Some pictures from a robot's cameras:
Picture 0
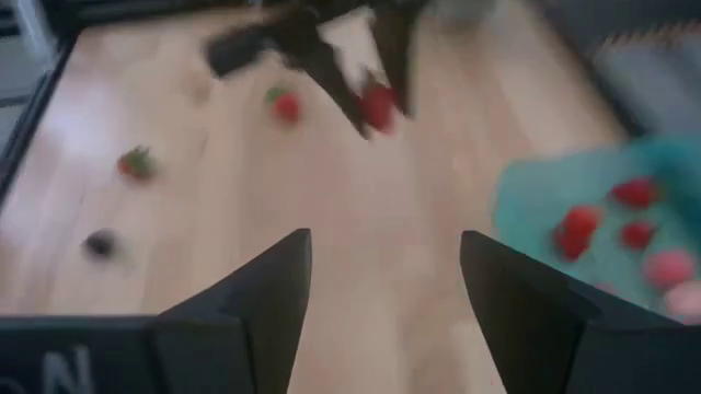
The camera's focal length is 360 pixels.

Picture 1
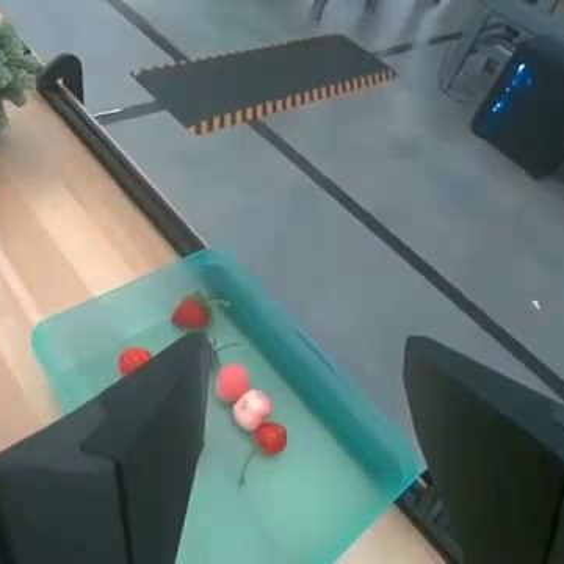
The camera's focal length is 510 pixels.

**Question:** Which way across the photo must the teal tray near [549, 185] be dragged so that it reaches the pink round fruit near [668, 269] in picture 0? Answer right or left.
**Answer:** right

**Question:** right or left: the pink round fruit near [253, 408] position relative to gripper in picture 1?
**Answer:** left

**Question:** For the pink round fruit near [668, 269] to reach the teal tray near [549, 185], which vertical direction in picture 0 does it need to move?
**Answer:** up

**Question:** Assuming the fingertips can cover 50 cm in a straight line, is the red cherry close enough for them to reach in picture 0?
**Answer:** yep

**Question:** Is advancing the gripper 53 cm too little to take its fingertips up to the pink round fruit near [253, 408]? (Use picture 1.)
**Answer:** nope

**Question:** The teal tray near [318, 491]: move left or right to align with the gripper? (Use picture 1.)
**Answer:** left

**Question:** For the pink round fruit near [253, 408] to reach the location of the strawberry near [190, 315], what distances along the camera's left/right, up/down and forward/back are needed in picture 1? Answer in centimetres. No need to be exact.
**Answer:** left 6 cm, up 7 cm, forward 5 cm

